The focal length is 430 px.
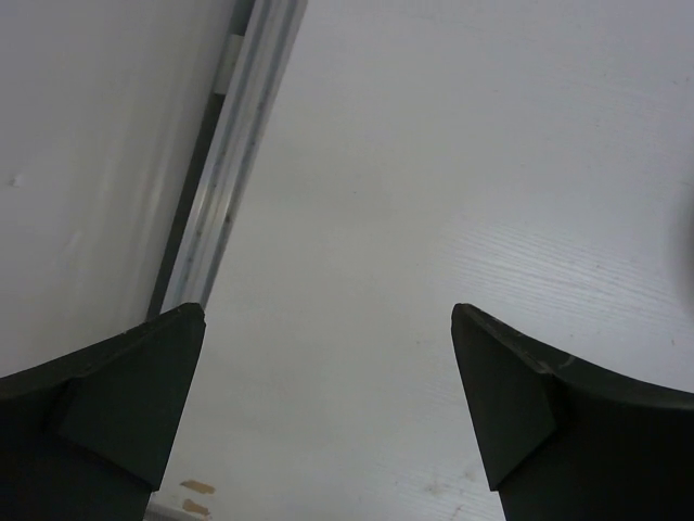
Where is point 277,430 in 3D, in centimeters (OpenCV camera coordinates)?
(-6.7, 15.0, 38.8)

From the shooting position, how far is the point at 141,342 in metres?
0.103

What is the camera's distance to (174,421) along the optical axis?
0.404 feet

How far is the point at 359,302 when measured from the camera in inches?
15.57

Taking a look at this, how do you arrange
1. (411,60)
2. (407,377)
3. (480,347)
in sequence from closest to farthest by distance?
(480,347), (407,377), (411,60)

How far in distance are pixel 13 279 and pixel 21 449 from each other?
0.267 m

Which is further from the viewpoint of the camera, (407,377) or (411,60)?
(411,60)

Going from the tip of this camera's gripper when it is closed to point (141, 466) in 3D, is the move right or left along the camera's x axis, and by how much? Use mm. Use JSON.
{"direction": "left", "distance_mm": 45}

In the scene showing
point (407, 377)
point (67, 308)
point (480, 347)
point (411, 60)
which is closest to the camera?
point (480, 347)

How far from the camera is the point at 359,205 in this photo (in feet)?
1.328

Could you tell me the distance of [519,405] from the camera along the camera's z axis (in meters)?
0.093

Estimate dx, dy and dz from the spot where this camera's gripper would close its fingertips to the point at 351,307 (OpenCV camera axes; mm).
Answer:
(8, 22, 246)

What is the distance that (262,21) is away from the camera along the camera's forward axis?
0.449 metres

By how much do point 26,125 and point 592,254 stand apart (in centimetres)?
44.9

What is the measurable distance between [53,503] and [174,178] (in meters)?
0.402

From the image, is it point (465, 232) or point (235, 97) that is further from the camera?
point (235, 97)

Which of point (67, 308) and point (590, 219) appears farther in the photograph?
point (590, 219)

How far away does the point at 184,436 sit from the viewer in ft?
1.282

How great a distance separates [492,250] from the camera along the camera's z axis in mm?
394

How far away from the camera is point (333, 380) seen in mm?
389

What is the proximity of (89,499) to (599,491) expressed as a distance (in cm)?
9.4

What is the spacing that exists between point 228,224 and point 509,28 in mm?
337

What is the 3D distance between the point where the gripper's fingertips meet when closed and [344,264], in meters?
0.251

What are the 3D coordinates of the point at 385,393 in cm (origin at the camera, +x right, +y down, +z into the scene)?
(3.2, 11.5, 38.6)

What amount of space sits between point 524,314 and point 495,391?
1.000ft

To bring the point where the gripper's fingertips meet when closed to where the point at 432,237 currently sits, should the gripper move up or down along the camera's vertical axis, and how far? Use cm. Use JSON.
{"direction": "up", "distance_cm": 4.4}

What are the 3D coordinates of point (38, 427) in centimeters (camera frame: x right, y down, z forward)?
(-5.1, 2.6, 6.8)
